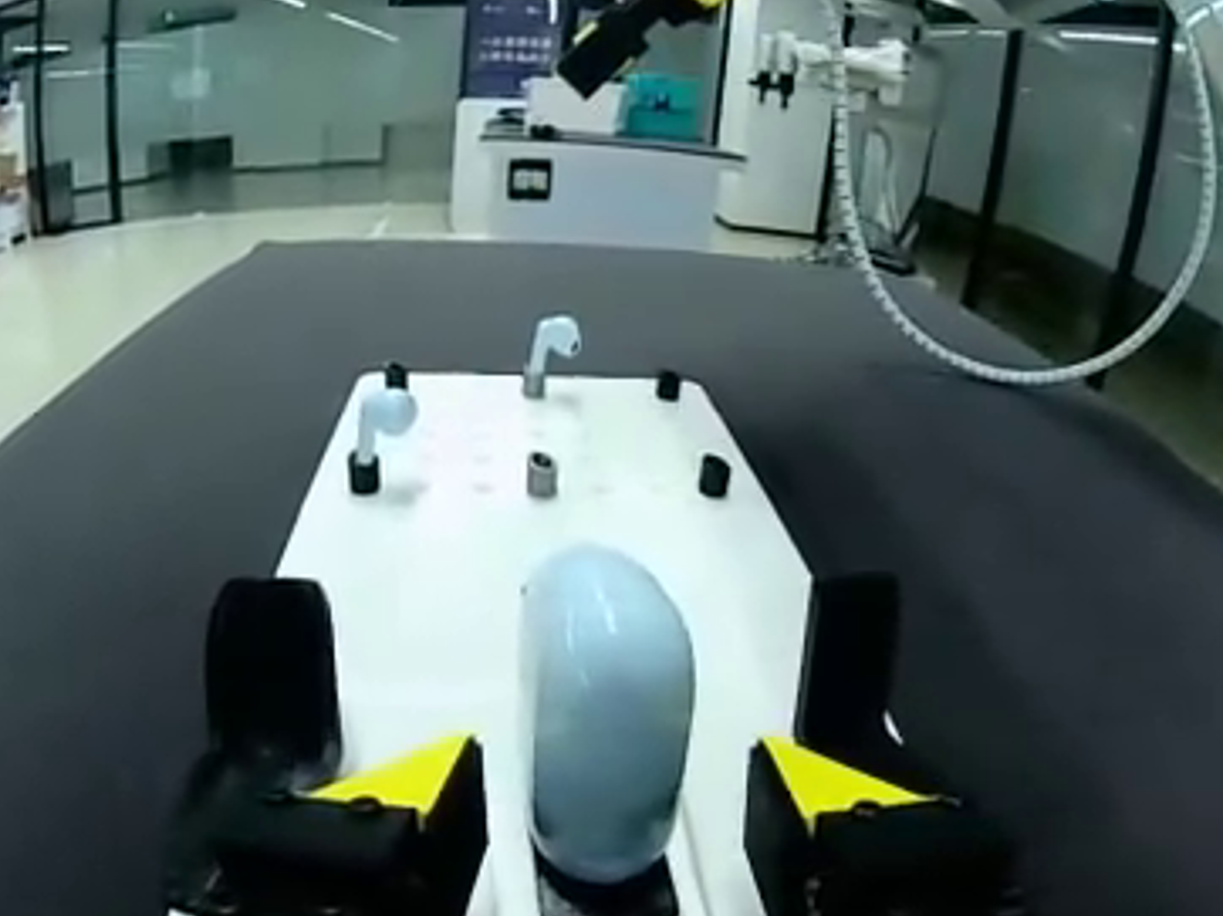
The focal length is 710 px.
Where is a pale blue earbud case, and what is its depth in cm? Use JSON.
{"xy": [603, 704], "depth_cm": 8.6}
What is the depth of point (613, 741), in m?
0.086
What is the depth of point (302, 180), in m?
4.011
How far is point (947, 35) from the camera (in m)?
3.104
